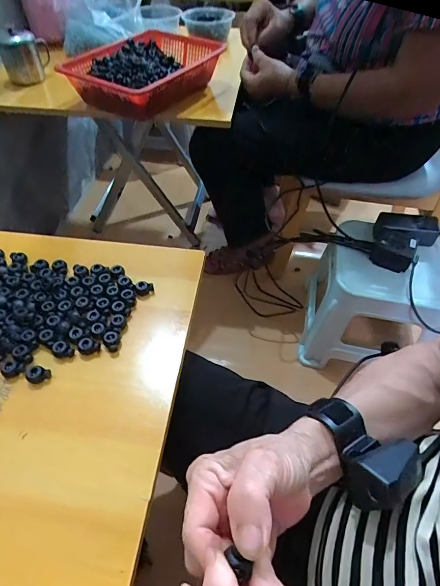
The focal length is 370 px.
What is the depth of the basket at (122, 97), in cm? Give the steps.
Edges: (77, 93), (226, 43)
Physical size ≈ 34.6 cm
Apparent size = √((226 - 77)² + (93 - 43)²) = 157 px
Depth = focal length · physical size / apparent size = 370 · 34.6 / 157 = 81.5 cm
